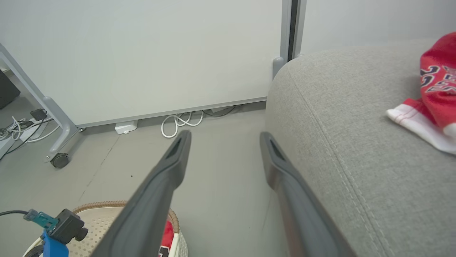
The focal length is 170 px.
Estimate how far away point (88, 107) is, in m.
0.737
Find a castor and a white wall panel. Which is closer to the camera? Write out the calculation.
Castor: pixel (59, 161), depth ~ 69.5 cm
White wall panel: pixel (142, 53), depth ~ 60.0 cm
Depths: 60.0 < 69.5
Answer: white wall panel
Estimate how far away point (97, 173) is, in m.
0.657
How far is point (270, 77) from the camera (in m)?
0.684
